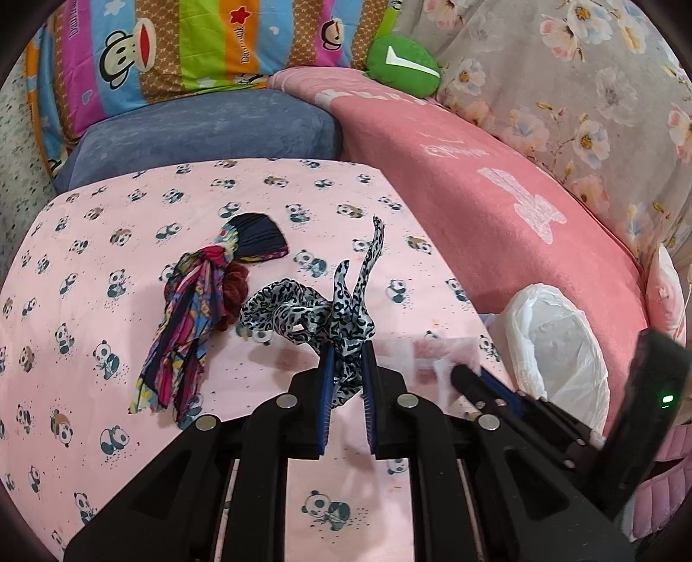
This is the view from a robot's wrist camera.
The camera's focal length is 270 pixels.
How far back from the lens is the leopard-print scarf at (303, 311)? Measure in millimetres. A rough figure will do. ~131 mm
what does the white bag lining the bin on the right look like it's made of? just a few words thin white plastic
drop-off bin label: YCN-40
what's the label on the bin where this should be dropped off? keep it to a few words YCN-40
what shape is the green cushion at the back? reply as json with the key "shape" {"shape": "rounded"}
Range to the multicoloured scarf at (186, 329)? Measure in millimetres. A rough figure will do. ~153 mm
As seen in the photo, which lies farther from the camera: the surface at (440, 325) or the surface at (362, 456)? the surface at (440, 325)
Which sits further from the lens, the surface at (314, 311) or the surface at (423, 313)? the surface at (423, 313)
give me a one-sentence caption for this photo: a black robot gripper holds a patterned piece of fabric over a pink table covering printed with pandas.
